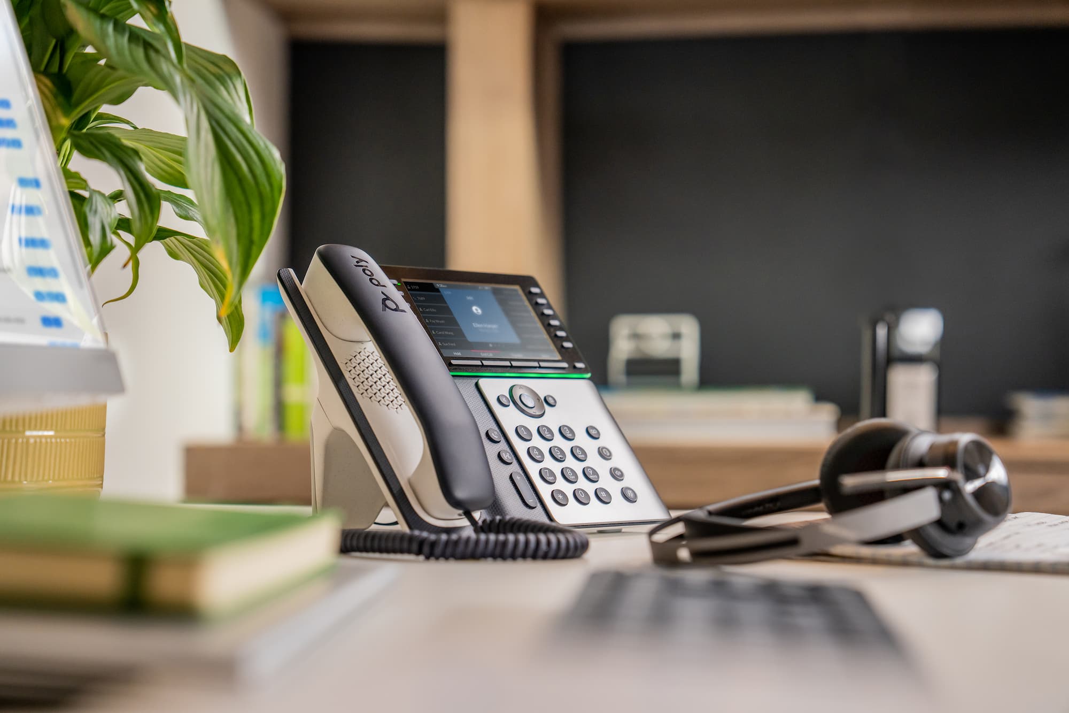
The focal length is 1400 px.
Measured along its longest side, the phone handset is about 202mm.
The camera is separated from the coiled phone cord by 734mm.
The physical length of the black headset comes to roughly 190mm.
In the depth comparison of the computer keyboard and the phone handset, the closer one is the computer keyboard.
